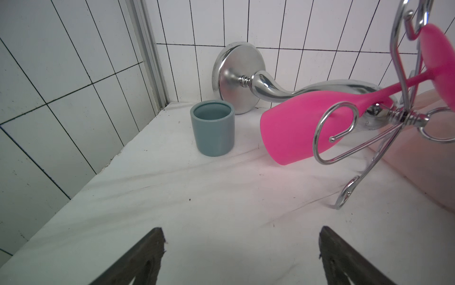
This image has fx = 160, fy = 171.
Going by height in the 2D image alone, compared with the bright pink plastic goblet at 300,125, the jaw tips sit lower.
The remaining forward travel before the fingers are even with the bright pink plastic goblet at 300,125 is 11 centimeters.
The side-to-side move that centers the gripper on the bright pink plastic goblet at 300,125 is 7 centimeters right.
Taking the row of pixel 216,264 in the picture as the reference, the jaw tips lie above it.
